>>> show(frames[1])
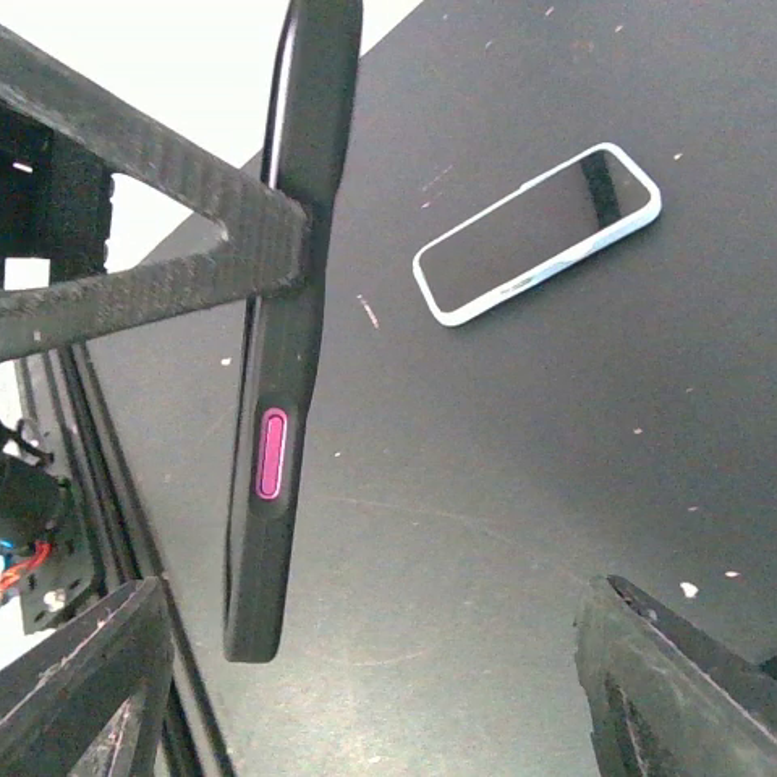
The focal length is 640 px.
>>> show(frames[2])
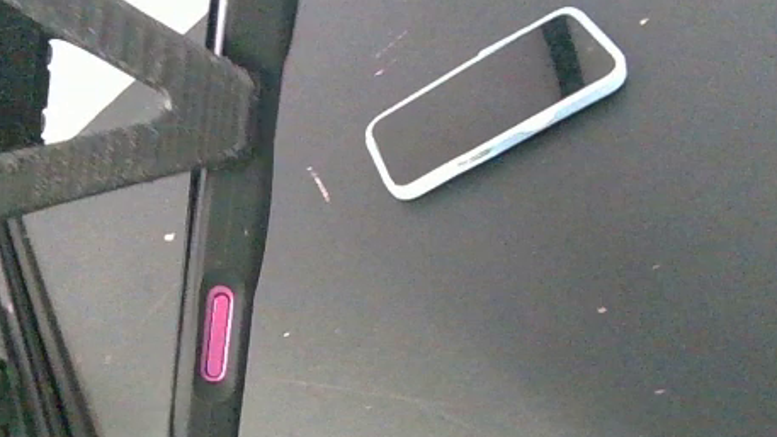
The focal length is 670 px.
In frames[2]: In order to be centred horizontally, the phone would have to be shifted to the left.
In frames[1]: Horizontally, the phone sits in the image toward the right.
